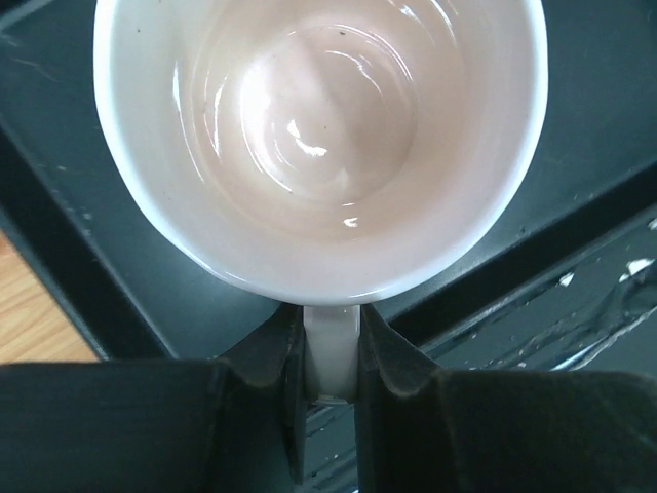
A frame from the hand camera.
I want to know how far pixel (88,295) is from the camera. About 7.1 inches.
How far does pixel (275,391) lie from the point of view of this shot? About 2.4 inches.
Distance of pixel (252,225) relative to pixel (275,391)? About 2.3 inches.
